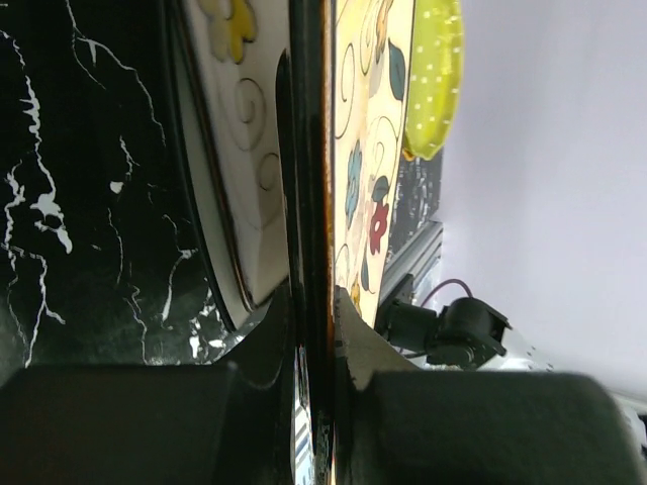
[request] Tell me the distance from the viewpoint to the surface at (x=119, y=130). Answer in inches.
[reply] 7.1in
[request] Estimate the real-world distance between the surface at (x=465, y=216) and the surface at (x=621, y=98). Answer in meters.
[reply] 0.300m
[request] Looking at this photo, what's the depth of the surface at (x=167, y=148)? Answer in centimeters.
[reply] 20.3cm
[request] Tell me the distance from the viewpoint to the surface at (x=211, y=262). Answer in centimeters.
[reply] 19.7cm
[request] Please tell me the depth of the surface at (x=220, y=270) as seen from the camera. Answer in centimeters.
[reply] 19.9cm
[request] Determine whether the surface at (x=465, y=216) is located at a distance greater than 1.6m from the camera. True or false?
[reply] False
